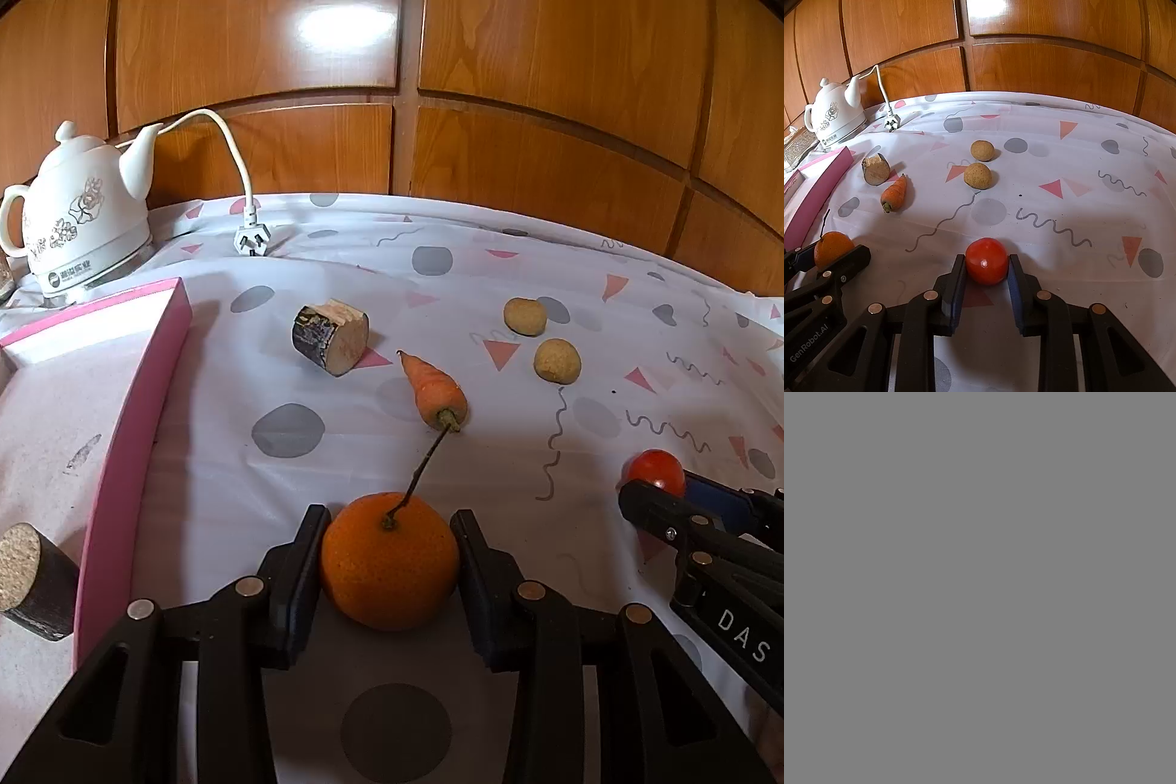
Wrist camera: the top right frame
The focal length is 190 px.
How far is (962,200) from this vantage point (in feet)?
0.56

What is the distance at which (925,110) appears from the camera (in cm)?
38.6

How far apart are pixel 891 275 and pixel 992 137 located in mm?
211

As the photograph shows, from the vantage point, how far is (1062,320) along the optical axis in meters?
0.06

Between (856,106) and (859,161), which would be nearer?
(859,161)

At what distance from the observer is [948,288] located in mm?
83

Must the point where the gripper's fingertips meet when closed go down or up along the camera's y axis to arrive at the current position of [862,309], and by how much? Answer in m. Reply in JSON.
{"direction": "down", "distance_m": 0.033}

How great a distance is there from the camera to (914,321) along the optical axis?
5.8cm

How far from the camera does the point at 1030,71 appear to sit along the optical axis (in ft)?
1.03

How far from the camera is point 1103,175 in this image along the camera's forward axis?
18.4cm

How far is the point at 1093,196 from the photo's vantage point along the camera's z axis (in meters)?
0.16

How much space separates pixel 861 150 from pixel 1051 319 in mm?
349

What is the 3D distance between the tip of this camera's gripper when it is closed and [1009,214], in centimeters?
4.8

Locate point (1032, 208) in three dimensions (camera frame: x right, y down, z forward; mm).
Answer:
(46, 11, 158)

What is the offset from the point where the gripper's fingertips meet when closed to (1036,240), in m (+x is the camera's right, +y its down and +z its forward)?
(0.037, -0.013, 0.008)

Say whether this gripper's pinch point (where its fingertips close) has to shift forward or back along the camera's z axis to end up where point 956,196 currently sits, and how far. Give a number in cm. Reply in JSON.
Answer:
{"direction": "forward", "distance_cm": 5.1}

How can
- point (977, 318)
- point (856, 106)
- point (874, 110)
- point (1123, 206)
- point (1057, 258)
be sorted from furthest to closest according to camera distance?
point (874, 110) > point (856, 106) > point (1123, 206) > point (1057, 258) > point (977, 318)

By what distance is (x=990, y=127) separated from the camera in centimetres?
25.3

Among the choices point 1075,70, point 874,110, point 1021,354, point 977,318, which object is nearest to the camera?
point 1021,354

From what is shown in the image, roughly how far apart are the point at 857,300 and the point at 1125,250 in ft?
0.71

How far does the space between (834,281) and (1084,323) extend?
13.9 cm

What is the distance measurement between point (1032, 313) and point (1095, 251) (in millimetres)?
86

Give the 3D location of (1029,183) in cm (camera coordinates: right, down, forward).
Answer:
(5.0, -1.4, 18.4)

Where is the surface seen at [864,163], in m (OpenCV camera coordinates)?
(-0.134, -0.040, 0.185)

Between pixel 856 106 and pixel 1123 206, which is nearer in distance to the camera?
pixel 1123 206

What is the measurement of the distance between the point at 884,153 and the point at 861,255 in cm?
16.9
